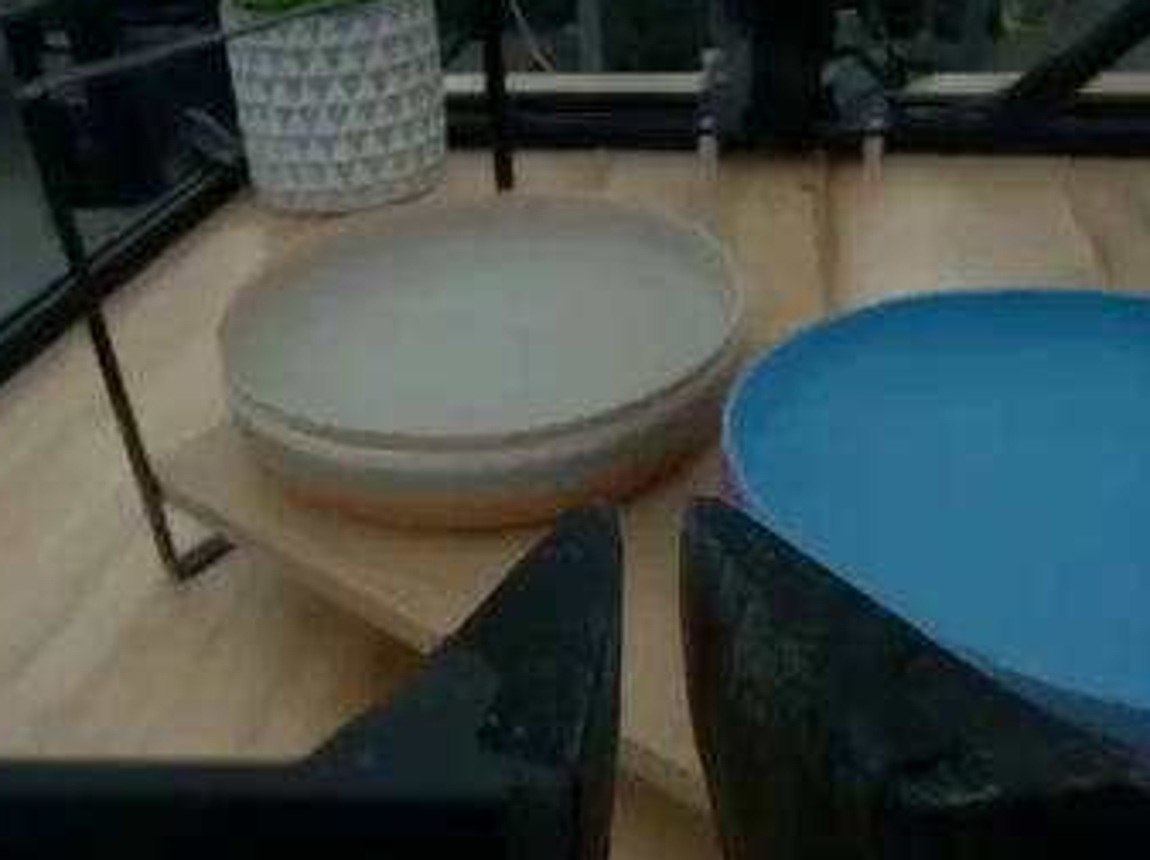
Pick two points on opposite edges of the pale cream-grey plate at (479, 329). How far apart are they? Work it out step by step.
Actual size ≈ 17.0 cm
Edge pixels: (222, 388), (742, 336)
Apparent size = √((742 − 222)² + (388 − 336)²) = 523 px
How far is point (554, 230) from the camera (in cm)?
47.8
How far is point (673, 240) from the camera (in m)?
0.450
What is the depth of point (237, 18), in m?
0.683
